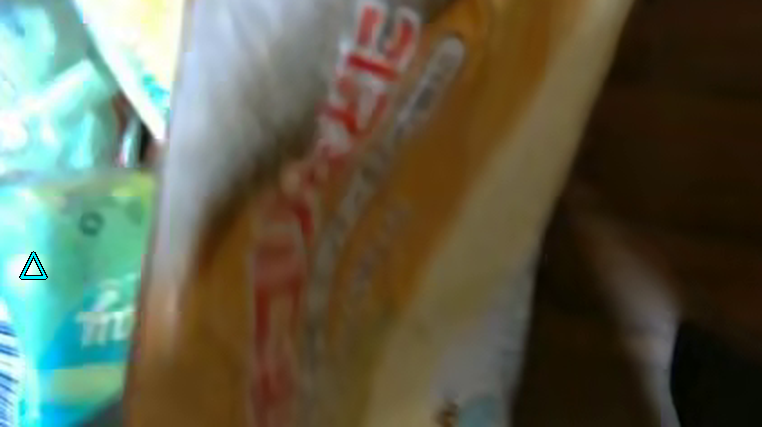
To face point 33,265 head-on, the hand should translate 7.5 centimetres left and 0.8 centimetres up.
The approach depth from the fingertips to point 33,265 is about 2.2 centimetres.
